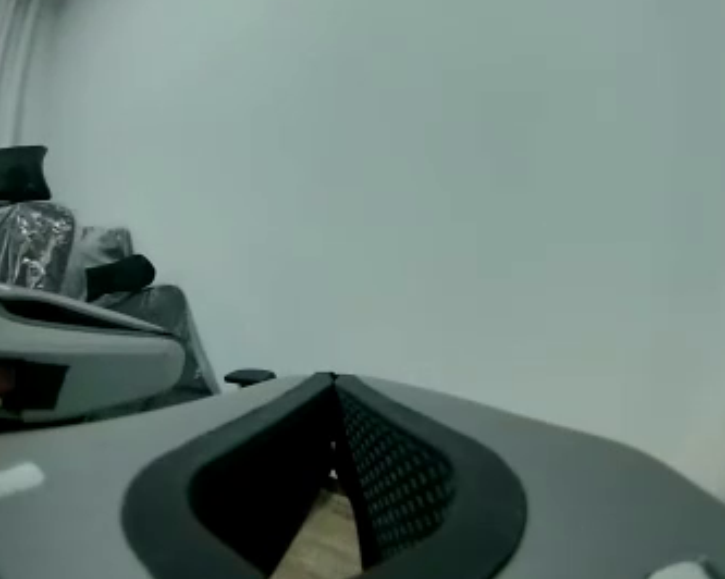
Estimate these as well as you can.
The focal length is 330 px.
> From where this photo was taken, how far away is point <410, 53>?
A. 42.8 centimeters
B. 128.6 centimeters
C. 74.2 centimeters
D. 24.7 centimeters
C. 74.2 centimeters
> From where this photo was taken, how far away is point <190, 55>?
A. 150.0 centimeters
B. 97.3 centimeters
B. 97.3 centimeters
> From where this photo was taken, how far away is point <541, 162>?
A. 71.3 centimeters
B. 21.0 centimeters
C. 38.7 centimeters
A. 71.3 centimeters
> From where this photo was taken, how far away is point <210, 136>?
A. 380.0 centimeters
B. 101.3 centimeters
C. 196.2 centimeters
B. 101.3 centimeters
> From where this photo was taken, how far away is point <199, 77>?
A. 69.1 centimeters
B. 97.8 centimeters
B. 97.8 centimeters
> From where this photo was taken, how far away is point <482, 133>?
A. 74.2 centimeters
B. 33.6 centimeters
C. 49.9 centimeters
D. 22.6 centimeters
A. 74.2 centimeters
